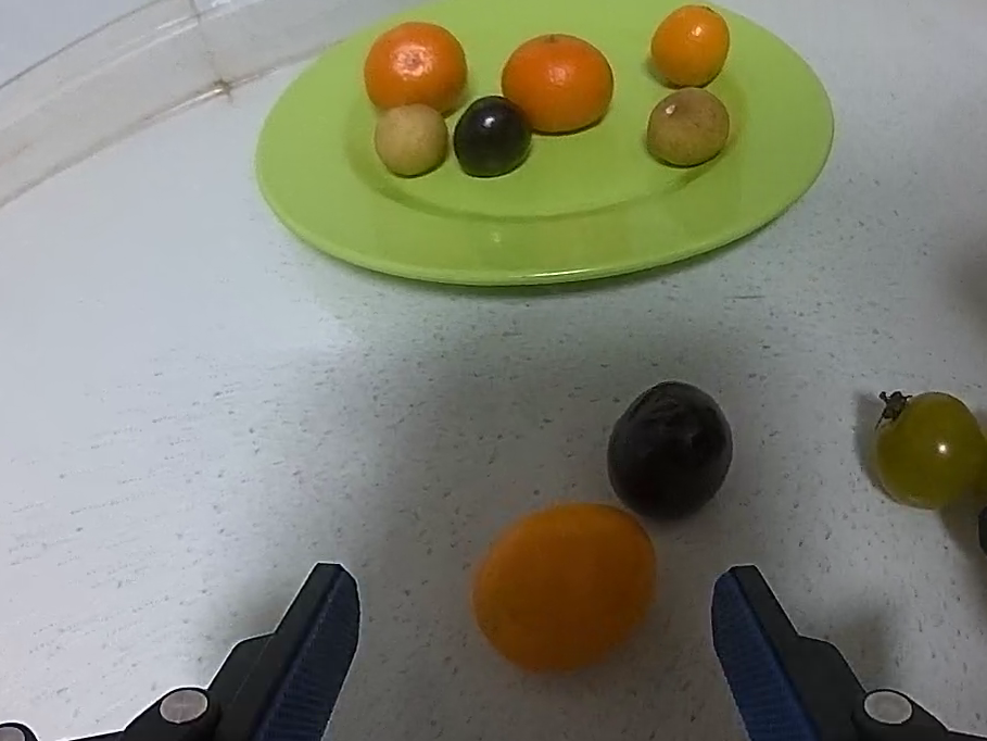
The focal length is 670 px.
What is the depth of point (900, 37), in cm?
28.8
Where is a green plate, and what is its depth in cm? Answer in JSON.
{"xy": [587, 209], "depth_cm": 20.6}
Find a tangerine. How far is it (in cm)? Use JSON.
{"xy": [691, 42], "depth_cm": 22.4}
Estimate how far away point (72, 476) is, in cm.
17.1
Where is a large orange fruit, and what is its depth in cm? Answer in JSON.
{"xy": [557, 82], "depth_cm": 21.2}
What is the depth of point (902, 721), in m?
0.068
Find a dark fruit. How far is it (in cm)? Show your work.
Location: (672, 444)
Endpoints: (624, 412), (716, 492)
Apparent size = √((716 - 624)² + (492 - 412)²) = 122 px
Physical size ≈ 2.7 cm
Depth = focal length · physical size / apparent size = 670 · 2.7 / 122 = 14.8 cm
